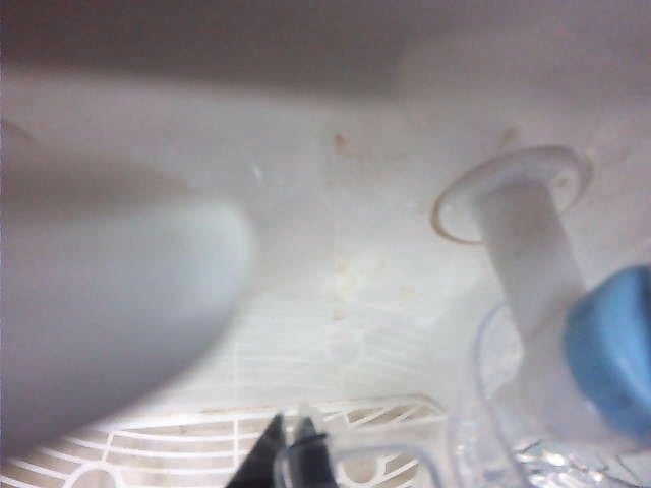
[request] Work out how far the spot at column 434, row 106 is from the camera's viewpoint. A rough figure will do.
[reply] 3 in
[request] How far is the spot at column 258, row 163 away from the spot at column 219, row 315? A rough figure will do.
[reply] 3 in
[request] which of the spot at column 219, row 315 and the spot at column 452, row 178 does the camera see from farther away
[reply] The spot at column 219, row 315
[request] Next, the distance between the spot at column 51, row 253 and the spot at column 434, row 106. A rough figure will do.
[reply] 3 in
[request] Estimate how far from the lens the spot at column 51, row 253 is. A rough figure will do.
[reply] 4 in
